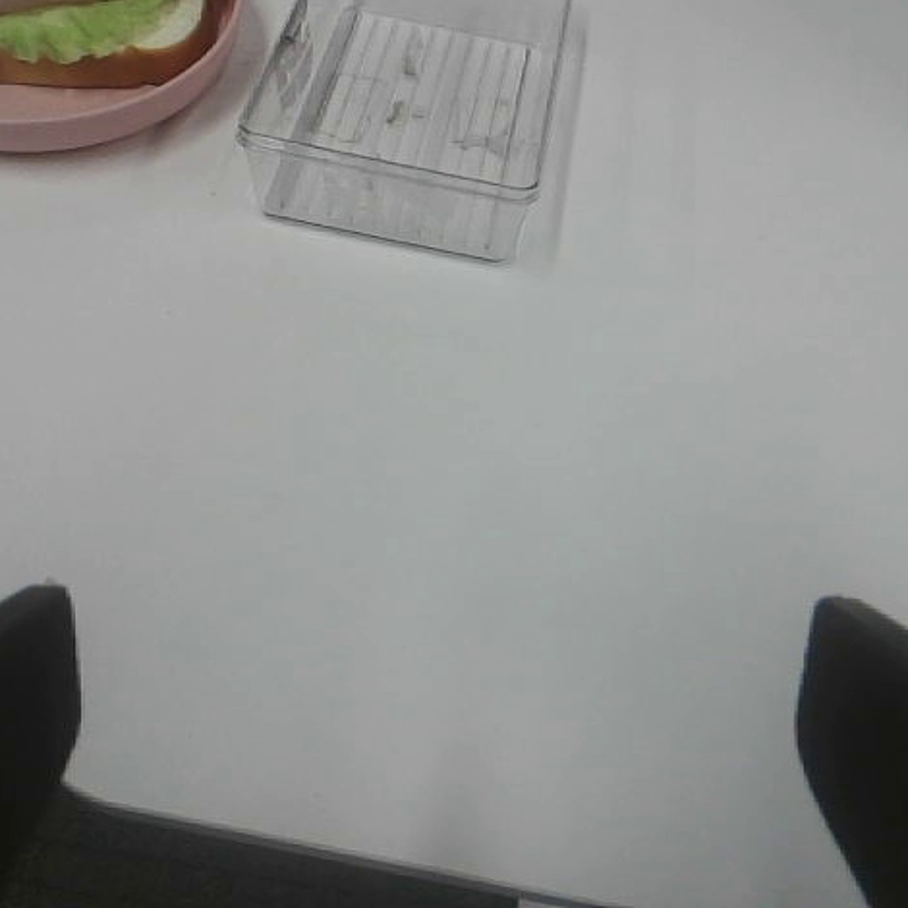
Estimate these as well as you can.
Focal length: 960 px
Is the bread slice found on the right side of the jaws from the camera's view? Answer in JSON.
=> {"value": false}
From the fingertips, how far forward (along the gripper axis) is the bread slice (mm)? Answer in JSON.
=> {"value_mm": 402}
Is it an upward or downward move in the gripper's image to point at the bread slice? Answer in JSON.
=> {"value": "up"}
